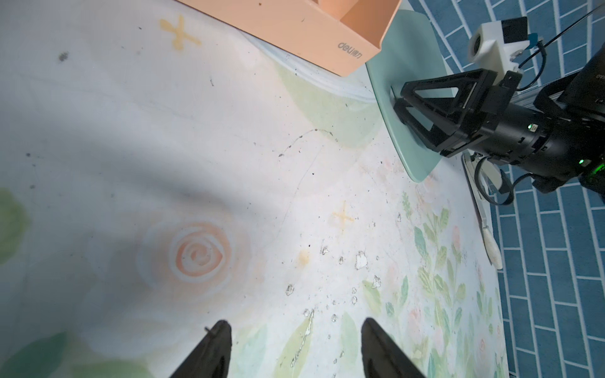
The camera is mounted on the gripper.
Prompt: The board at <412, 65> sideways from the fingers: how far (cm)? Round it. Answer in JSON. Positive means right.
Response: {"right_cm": 20}

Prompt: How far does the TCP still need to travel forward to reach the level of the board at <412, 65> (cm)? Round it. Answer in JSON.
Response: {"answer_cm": 36}

